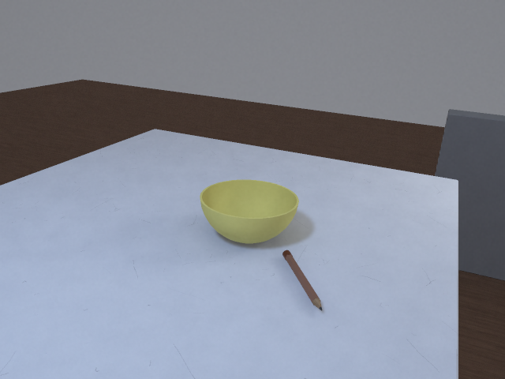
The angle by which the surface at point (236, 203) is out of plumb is 34 deg.
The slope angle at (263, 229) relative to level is 70 deg.
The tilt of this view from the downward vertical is 68 deg.
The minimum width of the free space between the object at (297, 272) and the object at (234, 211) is 27 millimetres.
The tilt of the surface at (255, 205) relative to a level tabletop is 53 deg.
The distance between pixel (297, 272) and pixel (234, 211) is 179 millimetres.
